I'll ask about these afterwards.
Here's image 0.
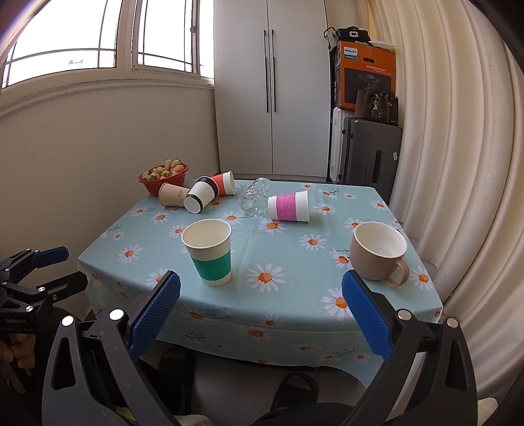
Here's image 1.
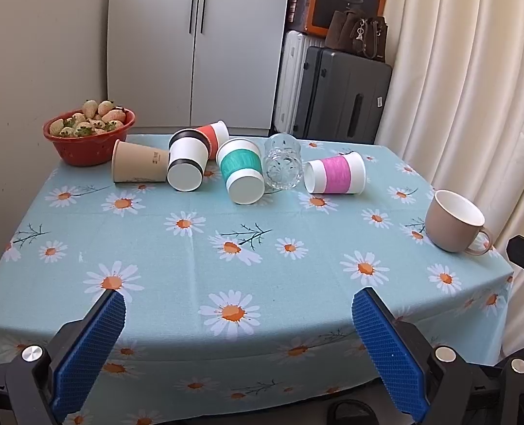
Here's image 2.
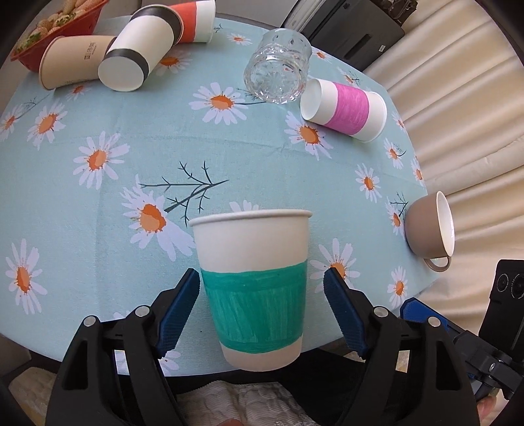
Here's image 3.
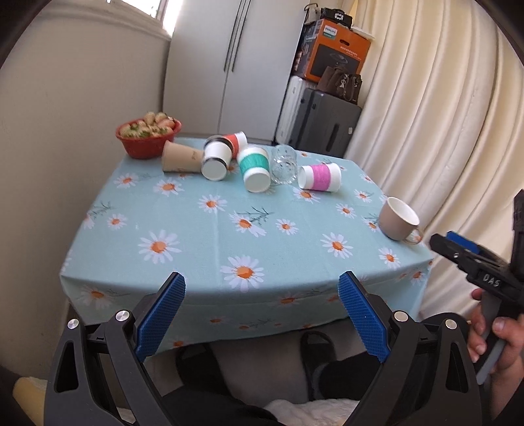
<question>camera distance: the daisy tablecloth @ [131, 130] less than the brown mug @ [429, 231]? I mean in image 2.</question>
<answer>Yep.</answer>
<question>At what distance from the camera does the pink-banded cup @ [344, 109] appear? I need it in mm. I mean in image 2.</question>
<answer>186 mm.</answer>
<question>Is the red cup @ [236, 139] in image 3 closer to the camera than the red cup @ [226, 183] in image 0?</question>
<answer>Yep.</answer>
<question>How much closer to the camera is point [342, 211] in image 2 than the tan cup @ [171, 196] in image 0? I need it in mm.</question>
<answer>316 mm.</answer>
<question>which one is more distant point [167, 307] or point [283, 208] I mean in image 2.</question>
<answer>Point [283, 208].</answer>
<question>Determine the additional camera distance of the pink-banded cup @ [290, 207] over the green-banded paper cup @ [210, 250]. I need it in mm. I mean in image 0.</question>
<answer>173 mm.</answer>
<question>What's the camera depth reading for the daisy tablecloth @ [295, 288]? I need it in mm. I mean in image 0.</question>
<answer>306 mm.</answer>
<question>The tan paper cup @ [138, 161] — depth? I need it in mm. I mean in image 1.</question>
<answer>430 mm.</answer>
